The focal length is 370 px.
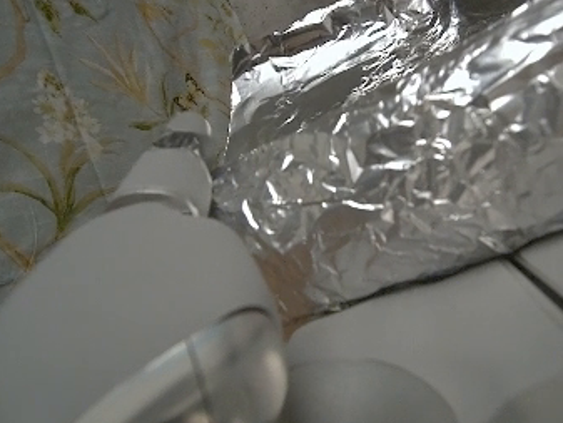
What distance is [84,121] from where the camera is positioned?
511 millimetres

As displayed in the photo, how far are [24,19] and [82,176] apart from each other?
178 mm

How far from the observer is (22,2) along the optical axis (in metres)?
0.487

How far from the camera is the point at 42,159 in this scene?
1.518 ft

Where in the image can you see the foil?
(491, 134)

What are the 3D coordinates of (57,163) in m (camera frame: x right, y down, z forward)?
(-0.247, -0.052, 0.474)

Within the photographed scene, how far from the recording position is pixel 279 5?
0.893 m

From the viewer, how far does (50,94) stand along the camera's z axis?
0.487 meters

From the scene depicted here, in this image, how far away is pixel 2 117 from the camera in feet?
1.444

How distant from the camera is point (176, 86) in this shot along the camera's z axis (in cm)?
65.8

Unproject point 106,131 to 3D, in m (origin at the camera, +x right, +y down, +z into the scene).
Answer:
(-0.222, -0.098, 0.532)

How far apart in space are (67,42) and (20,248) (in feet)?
0.812

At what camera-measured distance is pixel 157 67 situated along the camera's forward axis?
63.4 centimetres
